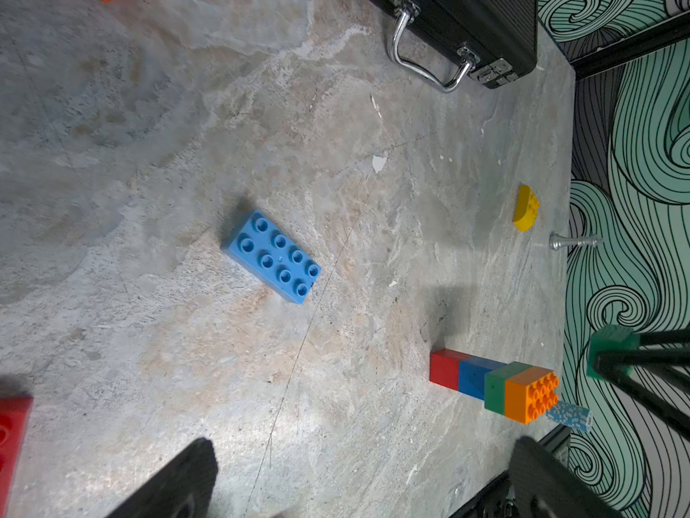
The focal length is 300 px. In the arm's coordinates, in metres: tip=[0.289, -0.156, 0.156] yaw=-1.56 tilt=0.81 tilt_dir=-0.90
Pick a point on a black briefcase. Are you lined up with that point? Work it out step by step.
Black briefcase: at (483, 32)
Where the gripper would land if lowered vertically: (225, 353)
Gap right in the picture ≈ 0.236 m
Gap up in the picture ≈ 0.283 m
Picture right, in the arm's axes = (cos(yaw), sin(yaw)) = (cos(-1.56), sin(-1.56)) = (0.011, -1.000)
Picture up, in the arm's axes = (-sin(yaw), cos(yaw)) = (1.000, 0.011)
Move = gap right * picture right + gap up * picture up = 0.236 * (0.011, -1.000) + 0.283 * (1.000, 0.011) = (0.286, -0.233) m
New position = tip + move = (0.289, -0.156) + (0.286, -0.233) = (0.575, -0.389) m
Length of the move = sqrt(0.286^2 + (-0.233)^2) = 0.369 m
Lined up (within 0.02 m)? 0.369 >= 0.02, so no
